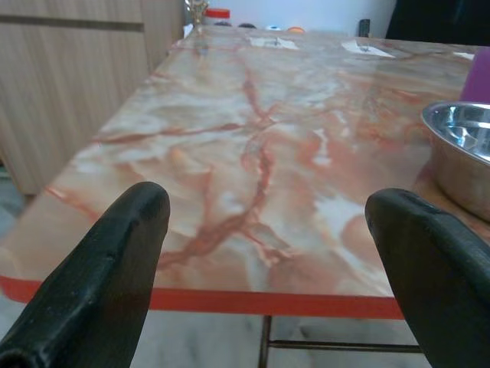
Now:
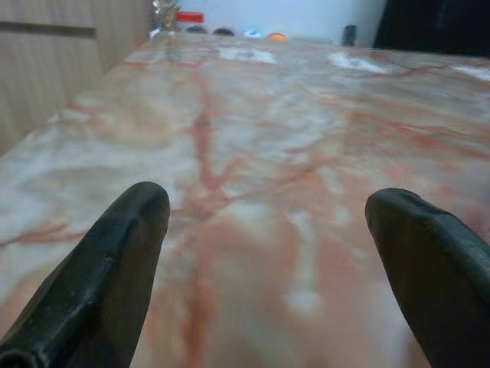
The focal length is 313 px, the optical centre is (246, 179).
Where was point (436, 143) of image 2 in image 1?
[421, 101]
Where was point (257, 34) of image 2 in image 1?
[278, 28]
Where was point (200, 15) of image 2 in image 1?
[227, 12]
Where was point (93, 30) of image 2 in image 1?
[142, 24]
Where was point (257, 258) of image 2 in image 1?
[295, 146]
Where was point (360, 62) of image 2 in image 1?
[369, 49]
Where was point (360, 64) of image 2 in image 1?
[369, 50]
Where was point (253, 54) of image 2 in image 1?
[278, 42]
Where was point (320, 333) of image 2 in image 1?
[332, 172]
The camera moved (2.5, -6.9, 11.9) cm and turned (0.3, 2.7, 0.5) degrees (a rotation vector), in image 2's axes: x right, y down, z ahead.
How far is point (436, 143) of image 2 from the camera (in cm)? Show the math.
Same point in image 1: (421, 101)
Lens distortion: small
Without the rotation = (421, 101) rotated by (-0.3, -2.7, -0.5) degrees = (401, 103)
Shift in y = 103 − 143 = -40 px
Pixels from centre = 103 − 179 = -76 px
Depth = (focal length × move down − pixels from centre × move ahead) / shift = (313 × (-6.9) − (-76) × 11.9) / (-40) = (-2159.7 − (-904.4)) / (-40) = -1255.3 / (-40) = 31.4 cm
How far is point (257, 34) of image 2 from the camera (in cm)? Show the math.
Same point in image 1: (278, 28)
Lens distortion: small
Without the rotation = (278, 28) rotated by (-0.3, -2.7, -0.5) degrees = (262, 30)
Shift in x = 262 − 257 = 5 px, too small to triangulate
Estimated depth ≈ 118.5 cm
